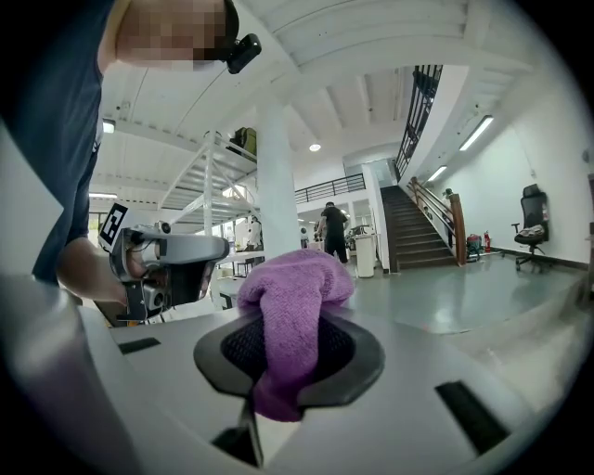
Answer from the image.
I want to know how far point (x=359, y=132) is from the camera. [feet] 18.5 feet
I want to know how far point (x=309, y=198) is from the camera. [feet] 23.9 feet
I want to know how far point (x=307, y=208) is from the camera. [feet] 23.9 feet
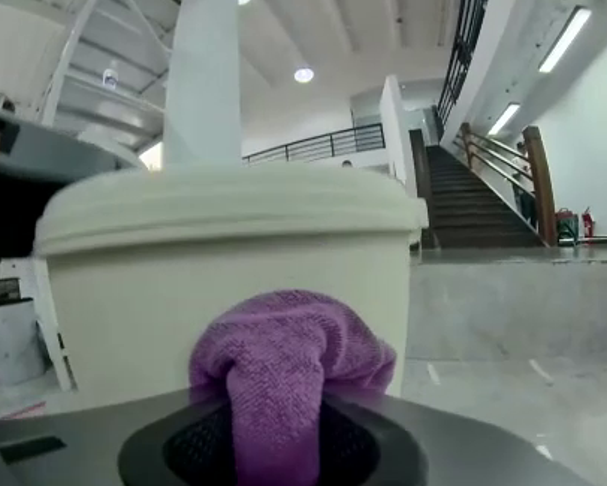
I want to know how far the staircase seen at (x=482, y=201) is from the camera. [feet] 8.8 feet
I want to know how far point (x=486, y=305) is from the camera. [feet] 1.8 feet
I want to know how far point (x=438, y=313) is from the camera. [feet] 1.9 feet
